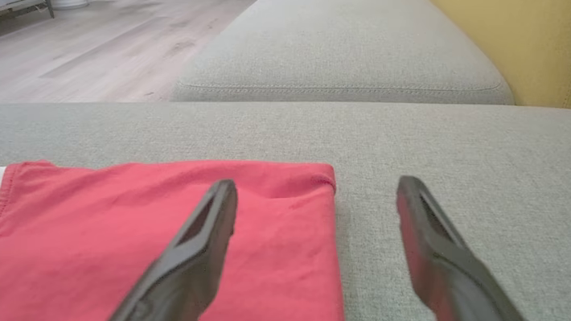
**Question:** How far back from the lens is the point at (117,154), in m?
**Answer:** 0.335 m or so.

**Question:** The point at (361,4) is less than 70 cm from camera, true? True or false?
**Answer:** False.

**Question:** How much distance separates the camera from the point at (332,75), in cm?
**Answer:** The camera is 60.4 cm from the point at (332,75).

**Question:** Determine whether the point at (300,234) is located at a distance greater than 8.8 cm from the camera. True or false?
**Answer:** True.

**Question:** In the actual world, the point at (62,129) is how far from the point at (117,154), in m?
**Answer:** Close to 0.099 m.

